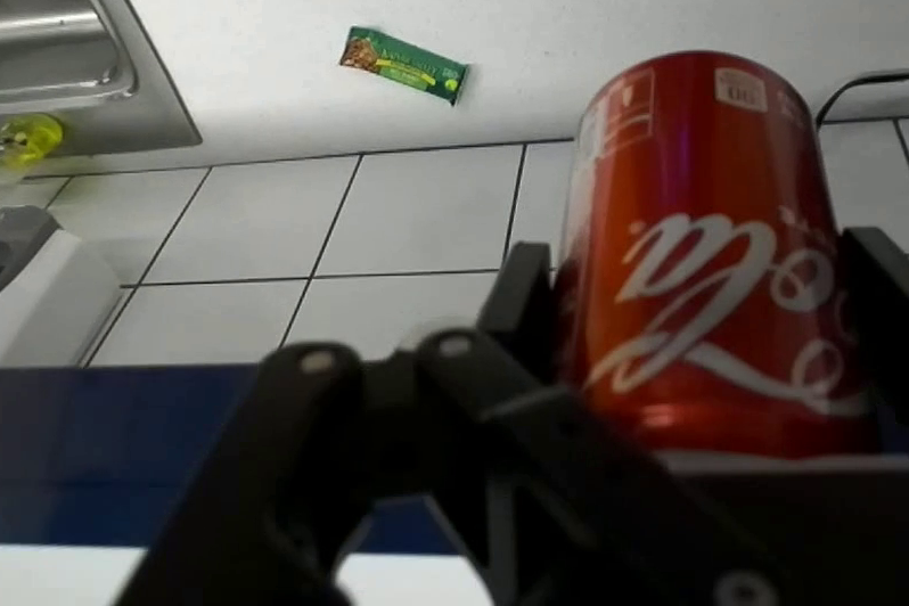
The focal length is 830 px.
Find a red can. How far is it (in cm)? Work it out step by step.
Pixel: (695, 173)
Opposite edges: (560, 295), (837, 242)
Size in the image = sqrt((837 - 560)**2 + (295 - 242)**2) = 282 px
Real size ~ 5.1 cm
Depth = focal length * real size / size in the image = 830 * 5.1 / 282 = 15.0 cm
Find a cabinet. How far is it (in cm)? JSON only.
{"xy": [6, 453], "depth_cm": 30.5}
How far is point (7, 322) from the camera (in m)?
0.767
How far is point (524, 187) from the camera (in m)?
0.907
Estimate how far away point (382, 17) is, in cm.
87.6
